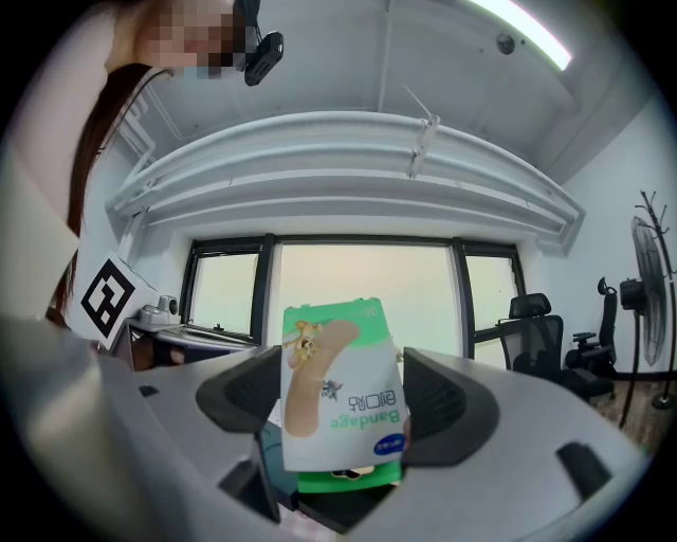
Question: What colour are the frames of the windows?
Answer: The window frames are black.

Question: The small package at (x=340, y=392) or point (x=470, y=268): which one is nearer the camera? Tell me briefly.
Answer: Should be the small package at (x=340, y=392).

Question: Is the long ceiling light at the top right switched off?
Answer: No, the ceiling light is glowing brightly.

Question: Camera distance of point (x=303, y=194)? Tell me briefly.
Answer: Around 1120 mm.

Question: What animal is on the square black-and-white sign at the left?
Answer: No animal, just a blocky geometric pattern.

